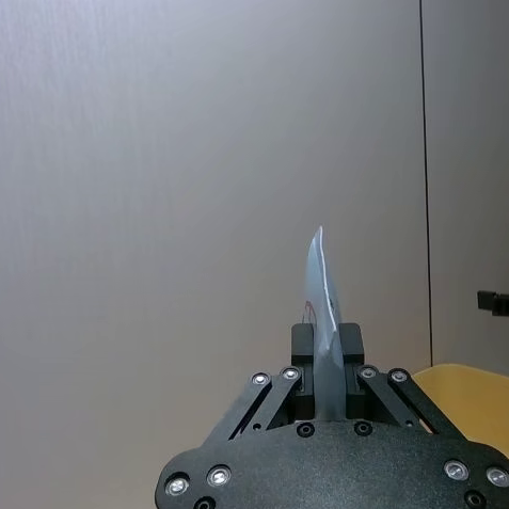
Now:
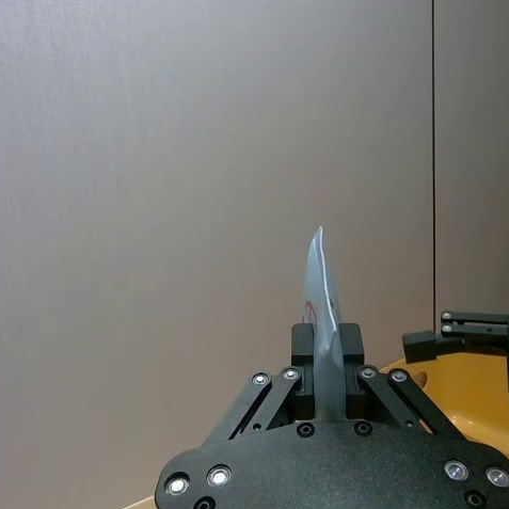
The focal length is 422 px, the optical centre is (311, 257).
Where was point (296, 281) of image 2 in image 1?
[296, 290]
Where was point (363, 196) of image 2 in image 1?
[360, 210]
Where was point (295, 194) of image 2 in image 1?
[295, 207]
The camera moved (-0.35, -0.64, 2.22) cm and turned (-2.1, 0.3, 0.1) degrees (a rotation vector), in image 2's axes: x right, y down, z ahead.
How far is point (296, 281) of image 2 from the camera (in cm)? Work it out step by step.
Match in image 1: (296, 290)
Lens distortion: small
With the camera's turn undone = (296, 290) rotated by (2.1, -0.3, -0.1) degrees = (294, 275)
Shift in y = 275 - 281 = -6 px, too small to triangulate
Depth by eye: about 47.3 cm
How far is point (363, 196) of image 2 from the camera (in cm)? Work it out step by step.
Match in image 1: (360, 210)
Lens distortion: small
With the camera's turn undone = (360, 210) rotated by (2.1, -0.3, -0.1) degrees = (358, 194)
Shift in x = 358 - 363 = -5 px, too small to triangulate
Depth by eye: about 51.6 cm
